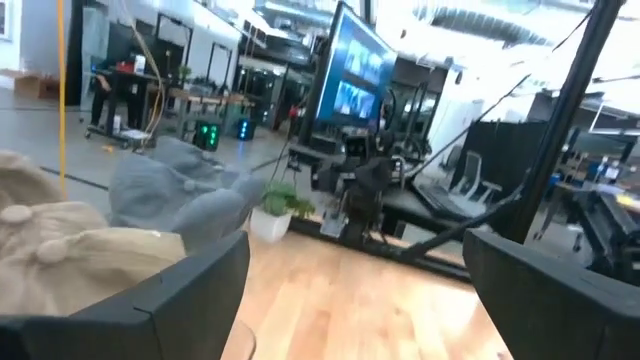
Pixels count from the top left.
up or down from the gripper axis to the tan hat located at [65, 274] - down
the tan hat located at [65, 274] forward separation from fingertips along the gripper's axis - 8 cm
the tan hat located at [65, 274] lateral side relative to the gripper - left
